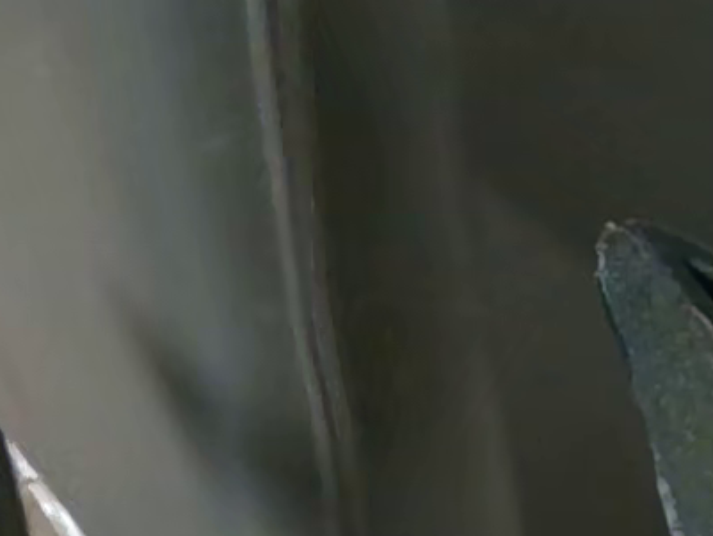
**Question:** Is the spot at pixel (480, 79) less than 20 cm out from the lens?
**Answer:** no

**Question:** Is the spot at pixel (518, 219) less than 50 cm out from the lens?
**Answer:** yes

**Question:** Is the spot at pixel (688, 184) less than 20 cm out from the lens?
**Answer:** no

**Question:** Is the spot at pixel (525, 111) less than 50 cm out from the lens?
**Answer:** yes

